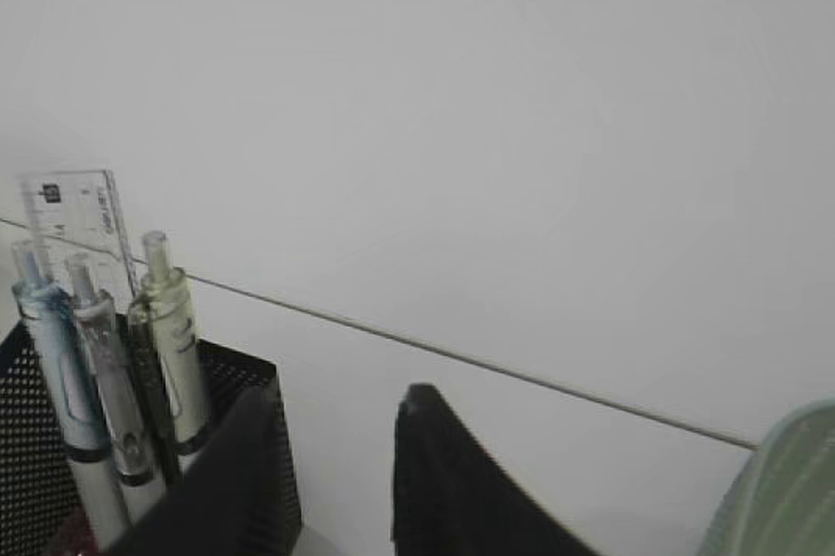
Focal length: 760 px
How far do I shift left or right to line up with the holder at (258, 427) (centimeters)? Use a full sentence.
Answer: The arm's lateral step to align the jaws with the holder at (258, 427) is 1.0 cm to the left.
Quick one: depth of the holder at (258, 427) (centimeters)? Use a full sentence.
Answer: The range from the camera to the holder at (258, 427) is 9.9 cm.
